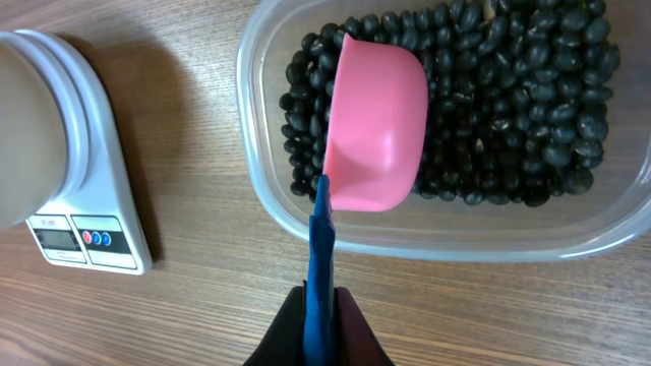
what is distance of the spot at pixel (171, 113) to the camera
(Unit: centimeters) About 26.1 cm.
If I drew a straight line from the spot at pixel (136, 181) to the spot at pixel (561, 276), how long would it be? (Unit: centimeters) About 32.6 cm.
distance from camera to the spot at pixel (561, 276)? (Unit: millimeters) About 186 mm.
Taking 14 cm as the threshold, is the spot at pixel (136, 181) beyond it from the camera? Yep.
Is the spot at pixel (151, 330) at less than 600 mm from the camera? Yep.
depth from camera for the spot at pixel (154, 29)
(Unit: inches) About 9.7 in.
